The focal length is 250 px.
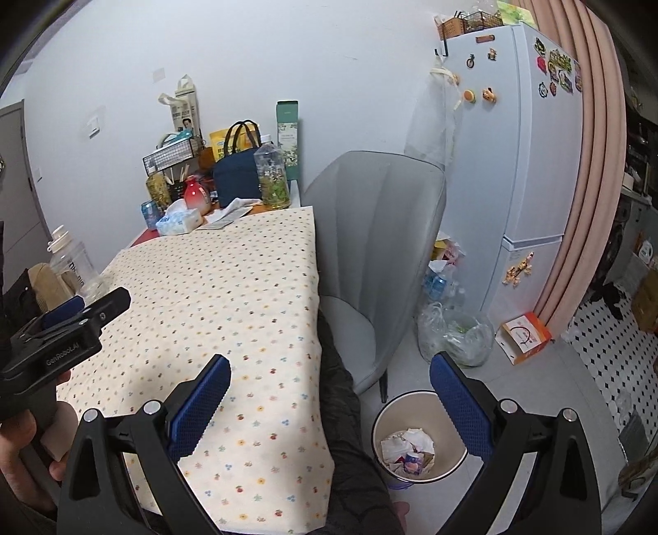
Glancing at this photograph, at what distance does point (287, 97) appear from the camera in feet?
2.795

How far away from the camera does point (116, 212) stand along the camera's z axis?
98.1 cm

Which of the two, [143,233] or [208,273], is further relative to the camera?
[143,233]

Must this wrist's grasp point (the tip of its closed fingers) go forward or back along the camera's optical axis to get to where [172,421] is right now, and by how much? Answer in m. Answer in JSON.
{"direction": "back", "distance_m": 0.069}

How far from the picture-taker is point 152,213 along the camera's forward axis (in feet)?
2.419

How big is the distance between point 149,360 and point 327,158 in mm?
1038

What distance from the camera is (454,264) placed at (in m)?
1.132

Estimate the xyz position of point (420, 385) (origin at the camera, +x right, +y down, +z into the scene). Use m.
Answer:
(0.398, 0.446, 0.977)

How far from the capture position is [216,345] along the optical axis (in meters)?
0.333

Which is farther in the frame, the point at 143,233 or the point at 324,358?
the point at 143,233

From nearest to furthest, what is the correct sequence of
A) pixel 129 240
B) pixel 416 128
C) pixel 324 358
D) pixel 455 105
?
pixel 324 358
pixel 455 105
pixel 416 128
pixel 129 240

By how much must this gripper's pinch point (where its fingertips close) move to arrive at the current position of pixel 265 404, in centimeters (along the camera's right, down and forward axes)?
(-7.3, 10.2, 12.9)

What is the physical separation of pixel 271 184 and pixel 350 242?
28.9cm

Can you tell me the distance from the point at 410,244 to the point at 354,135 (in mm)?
770

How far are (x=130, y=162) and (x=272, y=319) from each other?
1209 mm

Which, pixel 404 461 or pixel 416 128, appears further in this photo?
pixel 416 128

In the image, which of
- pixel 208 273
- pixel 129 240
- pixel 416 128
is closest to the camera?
pixel 208 273

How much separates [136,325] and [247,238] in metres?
0.332

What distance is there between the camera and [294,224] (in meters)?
0.632

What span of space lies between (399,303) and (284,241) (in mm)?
285

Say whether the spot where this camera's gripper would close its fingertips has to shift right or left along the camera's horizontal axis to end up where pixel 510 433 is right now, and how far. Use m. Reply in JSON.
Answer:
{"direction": "right", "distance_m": 0.053}

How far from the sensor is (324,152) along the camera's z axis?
1026mm

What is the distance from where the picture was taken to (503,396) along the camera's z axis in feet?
2.773

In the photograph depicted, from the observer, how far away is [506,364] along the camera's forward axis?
97.1cm

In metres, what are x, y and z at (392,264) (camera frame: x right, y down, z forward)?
(0.148, -0.042, 0.579)

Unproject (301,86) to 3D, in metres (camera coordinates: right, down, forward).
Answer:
(-0.114, -0.828, 0.827)

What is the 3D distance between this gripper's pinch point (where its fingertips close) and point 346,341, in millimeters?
576
